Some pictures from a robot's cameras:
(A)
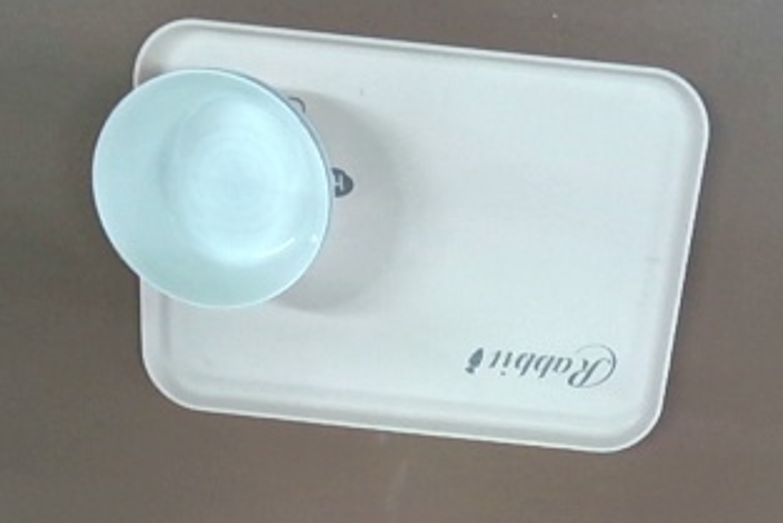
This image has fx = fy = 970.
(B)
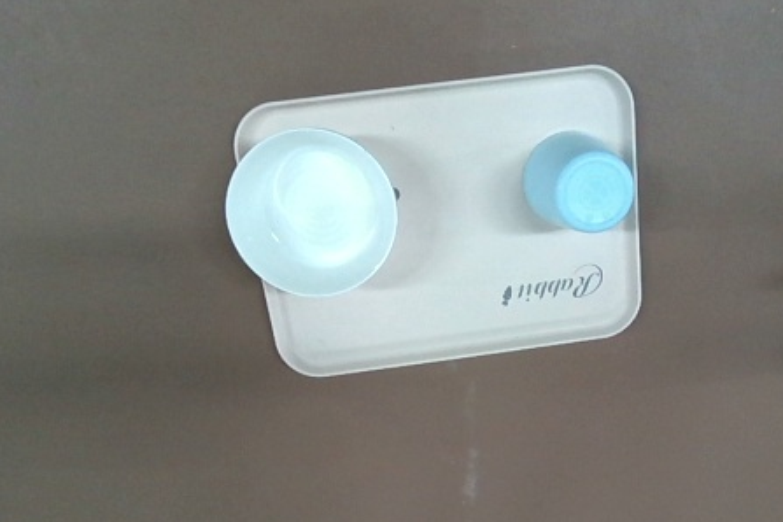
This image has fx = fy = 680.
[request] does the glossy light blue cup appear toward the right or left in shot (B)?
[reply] Right
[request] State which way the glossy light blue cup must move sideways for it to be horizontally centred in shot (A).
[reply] Right
